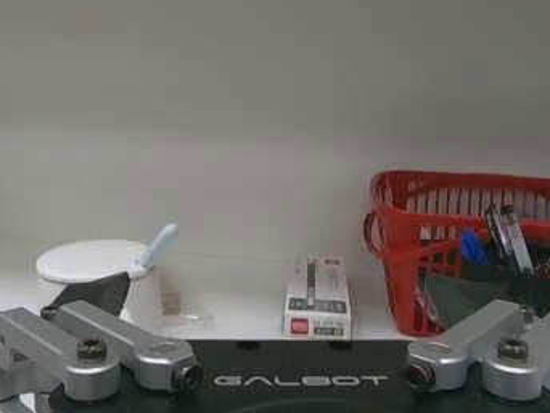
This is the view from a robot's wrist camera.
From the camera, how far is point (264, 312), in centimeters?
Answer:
59.8 cm
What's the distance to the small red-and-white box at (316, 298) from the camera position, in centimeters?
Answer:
57.6 cm
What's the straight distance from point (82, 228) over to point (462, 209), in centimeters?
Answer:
43.7 cm
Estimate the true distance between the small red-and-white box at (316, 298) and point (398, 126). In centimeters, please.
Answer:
21.6 cm
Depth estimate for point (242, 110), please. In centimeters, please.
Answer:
69.2 cm
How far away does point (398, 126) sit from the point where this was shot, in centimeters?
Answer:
67.4 cm
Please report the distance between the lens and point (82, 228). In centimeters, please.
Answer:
75.6 cm
